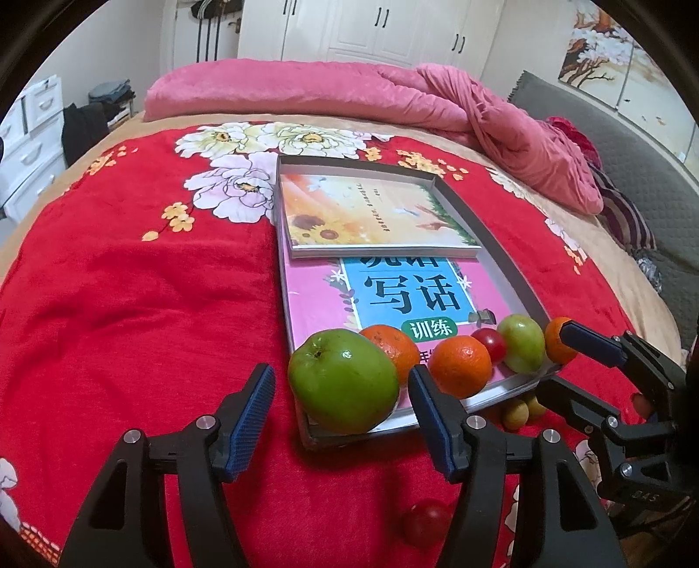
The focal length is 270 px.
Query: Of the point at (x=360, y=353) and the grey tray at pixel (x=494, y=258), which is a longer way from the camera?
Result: grey tray at pixel (x=494, y=258)
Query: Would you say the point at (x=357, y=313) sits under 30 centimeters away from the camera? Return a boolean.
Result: true
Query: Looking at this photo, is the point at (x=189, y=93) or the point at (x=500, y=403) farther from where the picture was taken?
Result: point at (x=189, y=93)
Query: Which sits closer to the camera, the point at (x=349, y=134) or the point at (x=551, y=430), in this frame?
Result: point at (x=551, y=430)
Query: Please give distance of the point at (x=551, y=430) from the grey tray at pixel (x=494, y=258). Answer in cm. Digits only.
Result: 23.8
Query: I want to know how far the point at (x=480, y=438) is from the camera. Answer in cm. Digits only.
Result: 6.4
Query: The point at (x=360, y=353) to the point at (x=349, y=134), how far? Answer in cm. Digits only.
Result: 45.1
